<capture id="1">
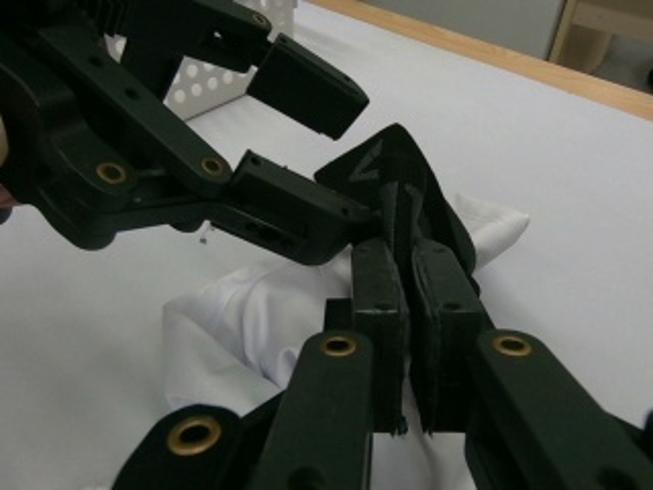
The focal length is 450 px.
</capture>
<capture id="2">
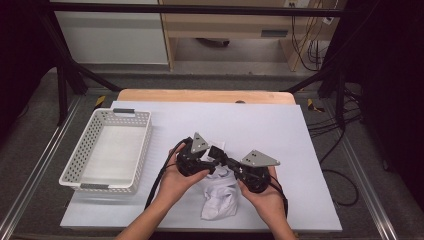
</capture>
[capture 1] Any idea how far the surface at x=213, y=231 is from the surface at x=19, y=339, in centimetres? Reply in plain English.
I'd say 11.1 centimeters.
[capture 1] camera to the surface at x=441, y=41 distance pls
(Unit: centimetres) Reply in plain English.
The depth is 50.9 centimeters.
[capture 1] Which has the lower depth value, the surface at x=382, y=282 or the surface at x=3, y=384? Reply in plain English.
The surface at x=382, y=282, by the look of it.
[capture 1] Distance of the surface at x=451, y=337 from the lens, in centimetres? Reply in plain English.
7.3 centimeters from the camera.
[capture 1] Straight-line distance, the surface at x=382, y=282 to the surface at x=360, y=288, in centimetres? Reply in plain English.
Close to 0.5 centimeters.
